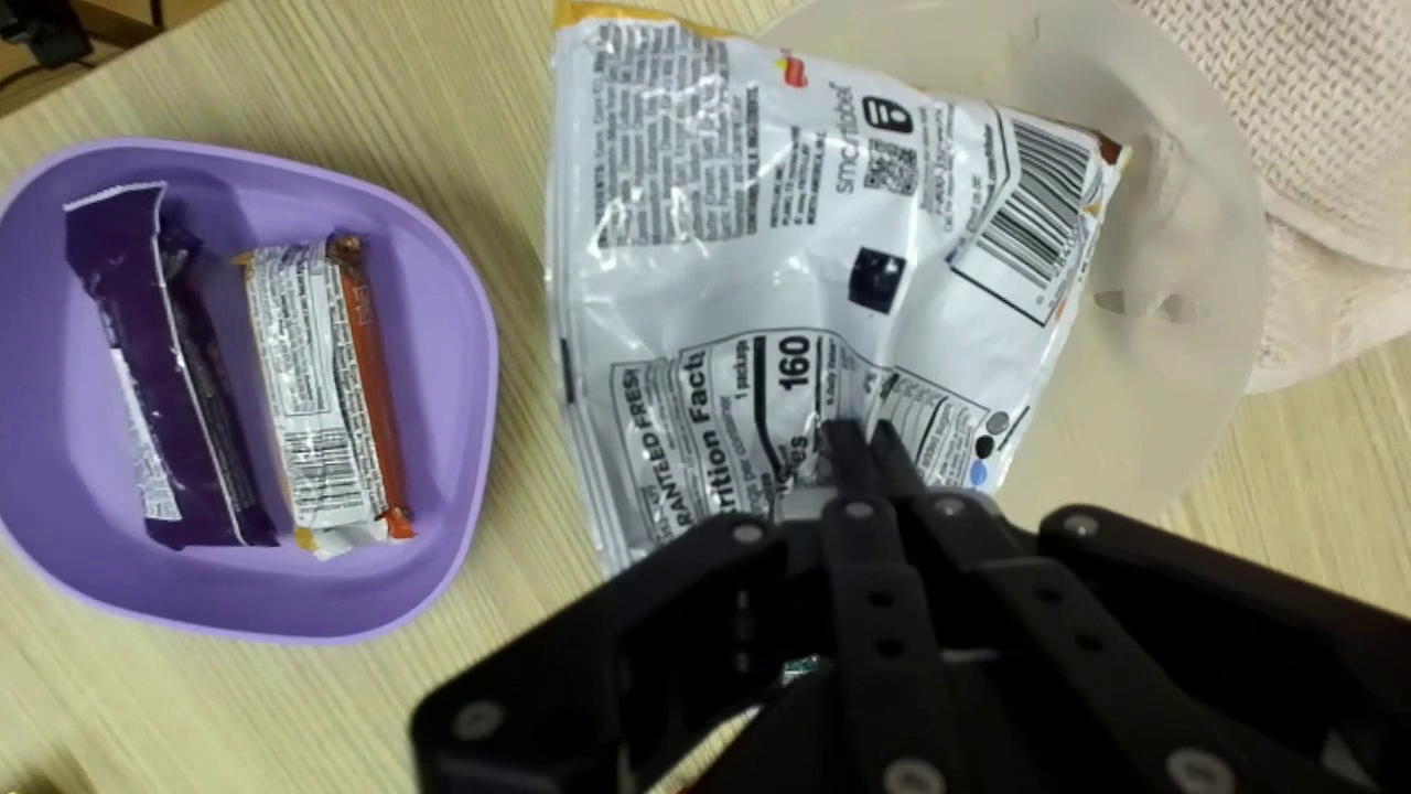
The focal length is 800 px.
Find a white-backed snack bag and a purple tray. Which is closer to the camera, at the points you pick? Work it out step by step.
White-backed snack bag: pixel (825, 227), depth: about 15.4 cm
Purple tray: pixel (257, 593), depth: about 33.3 cm
Comparison: 15.4 < 33.3
Closer: white-backed snack bag
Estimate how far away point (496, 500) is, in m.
0.342
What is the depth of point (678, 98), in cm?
15.2
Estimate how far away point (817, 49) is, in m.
0.307
